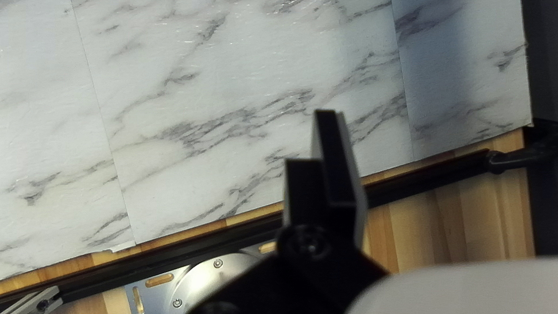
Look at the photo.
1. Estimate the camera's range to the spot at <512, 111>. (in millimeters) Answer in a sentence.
The spot at <512, 111> appears at a camera distance of 687 mm.
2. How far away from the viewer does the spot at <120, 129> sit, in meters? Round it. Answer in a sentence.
From the lens, the spot at <120, 129> is about 0.55 m away.
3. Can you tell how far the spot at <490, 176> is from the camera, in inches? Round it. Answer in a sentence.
The spot at <490, 176> sits 28 in from the camera.
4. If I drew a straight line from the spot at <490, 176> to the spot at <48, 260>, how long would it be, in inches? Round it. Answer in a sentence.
From the spot at <490, 176> to the spot at <48, 260> it is 19 in.
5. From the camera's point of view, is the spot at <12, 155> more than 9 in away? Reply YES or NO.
YES.
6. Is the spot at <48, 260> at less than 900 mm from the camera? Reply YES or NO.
YES.
